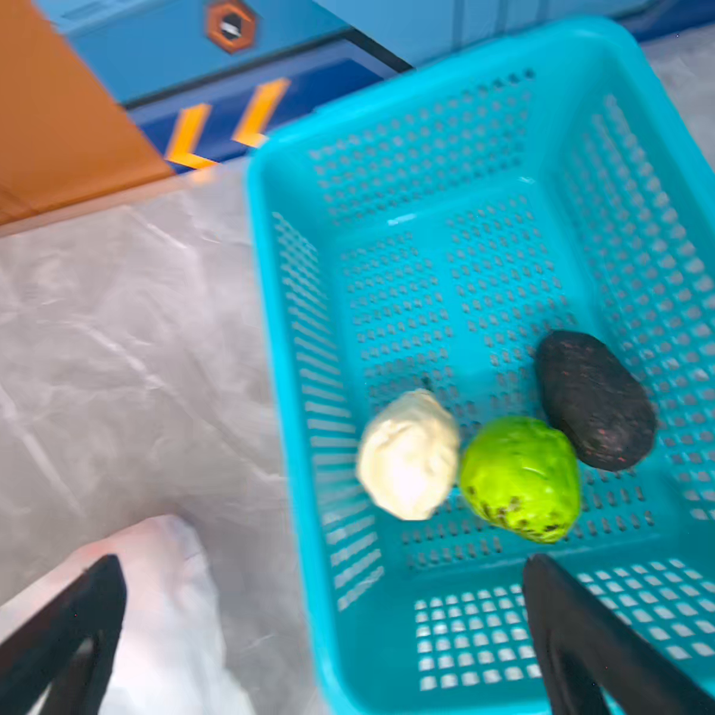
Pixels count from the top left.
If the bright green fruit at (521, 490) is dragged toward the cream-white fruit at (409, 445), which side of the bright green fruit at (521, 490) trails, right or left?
Right
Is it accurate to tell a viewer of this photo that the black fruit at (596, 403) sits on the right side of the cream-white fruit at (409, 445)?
Yes
